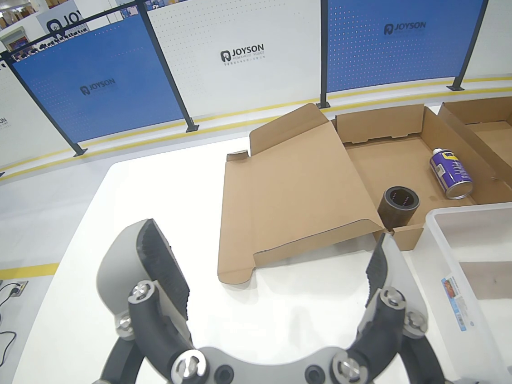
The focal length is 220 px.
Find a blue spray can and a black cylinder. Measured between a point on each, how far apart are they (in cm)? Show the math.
Blue spray can: at (451, 173), depth ≈ 37.3 cm
Black cylinder: at (400, 205), depth ≈ 33.9 cm
Offset in the image plane ≈ 13.3 cm
Depth offset = 37.3 − 33.9 = 3.4 cm
Straight-line distance = √(offset in the image plane² + depth offset²) = √(13.3² + 3.4²) = 13.7 cm
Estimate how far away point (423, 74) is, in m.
2.110
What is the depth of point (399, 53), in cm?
196.2
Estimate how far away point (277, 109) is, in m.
2.313
